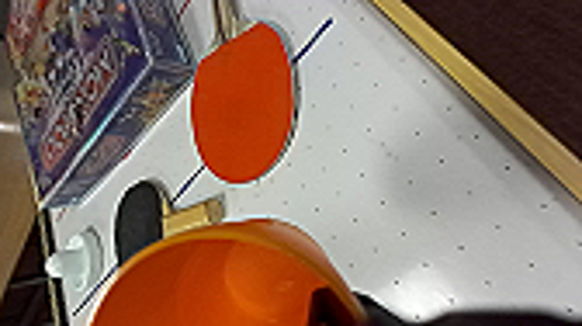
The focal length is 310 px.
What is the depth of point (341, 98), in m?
0.260
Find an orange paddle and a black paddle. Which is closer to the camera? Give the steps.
Orange paddle: pixel (244, 105), depth ≈ 31.9 cm
Black paddle: pixel (140, 216), depth ≈ 43.7 cm
Depths: 31.9 < 43.7
Closer to the camera: orange paddle
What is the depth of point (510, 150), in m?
0.187
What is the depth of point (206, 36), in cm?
37.1
